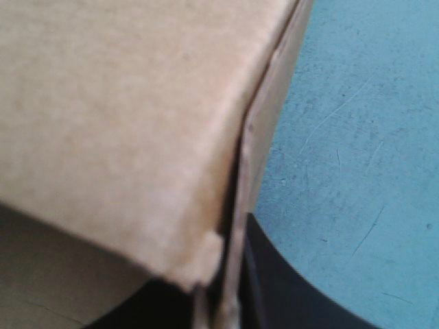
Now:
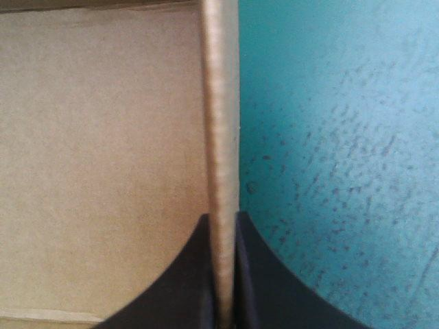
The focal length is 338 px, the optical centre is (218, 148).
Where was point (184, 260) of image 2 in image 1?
on the gripper
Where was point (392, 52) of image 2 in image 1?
out of view
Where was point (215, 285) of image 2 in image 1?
on the gripper
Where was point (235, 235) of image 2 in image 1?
on the gripper
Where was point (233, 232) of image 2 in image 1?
on the gripper
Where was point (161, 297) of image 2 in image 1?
on the gripper
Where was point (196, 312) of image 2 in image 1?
on the gripper
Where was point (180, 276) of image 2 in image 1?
on the gripper
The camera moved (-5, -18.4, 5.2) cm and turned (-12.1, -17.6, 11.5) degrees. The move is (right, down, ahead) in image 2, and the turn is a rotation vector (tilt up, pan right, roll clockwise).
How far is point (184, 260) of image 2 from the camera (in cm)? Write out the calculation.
Same point in image 1: it moves with the camera, so can't triangulate
Depth ≈ 8.6 cm
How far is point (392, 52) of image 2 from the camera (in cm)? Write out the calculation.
Same point in image 1: out of view, so can't triangulate
Depth ≈ 23.1 cm
